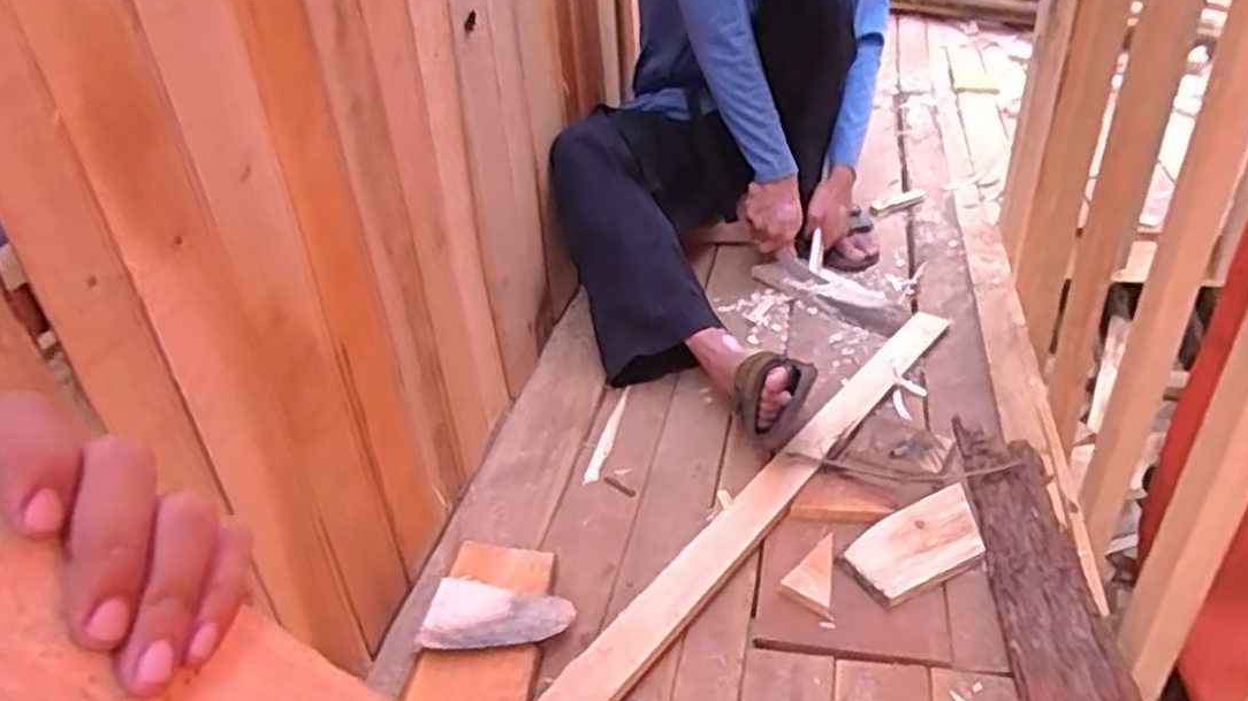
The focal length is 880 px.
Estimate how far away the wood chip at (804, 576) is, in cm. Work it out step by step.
Opposite edges: (829, 533), (824, 617)
True span: about 9.0 cm
Span in the image = sqrt((829 - 824)^2 + (617 - 533)^2) = 84 px
Distance = focal length * true span / span in the image = 880 * 9.0 / 84 = 94.3 cm
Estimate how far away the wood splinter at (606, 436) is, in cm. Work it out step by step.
Opposite edges: (629, 387), (589, 484)
True span: about 13.8 cm
Span in the image = sqrt((629 - 589)^2 + (484 - 387)^2) = 105 px
Distance = focal length * true span / span in the image = 880 * 13.8 / 105 = 115.7 cm
